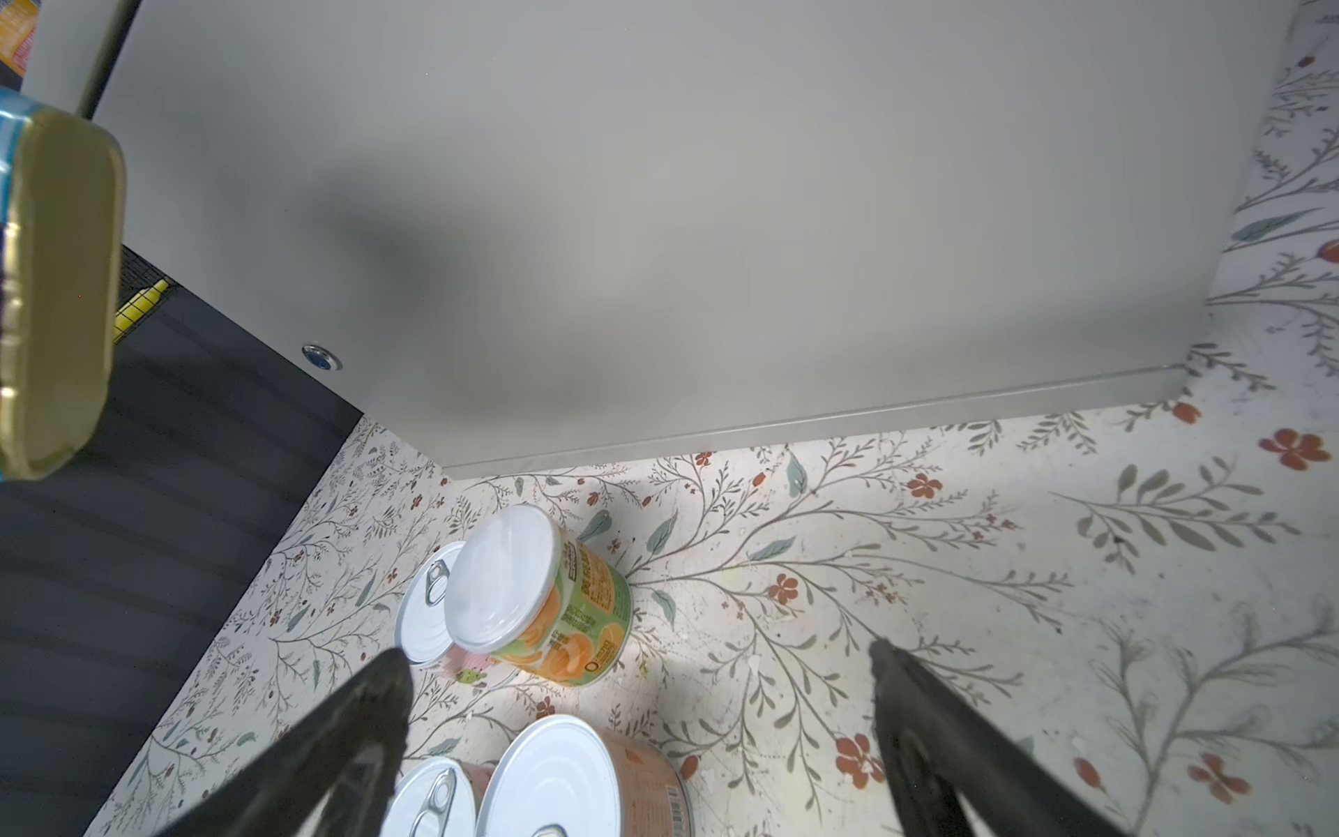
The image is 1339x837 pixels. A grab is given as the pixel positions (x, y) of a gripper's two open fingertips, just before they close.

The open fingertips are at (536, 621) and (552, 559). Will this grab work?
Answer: No

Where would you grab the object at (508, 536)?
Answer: [[485, 675], [570, 517]]

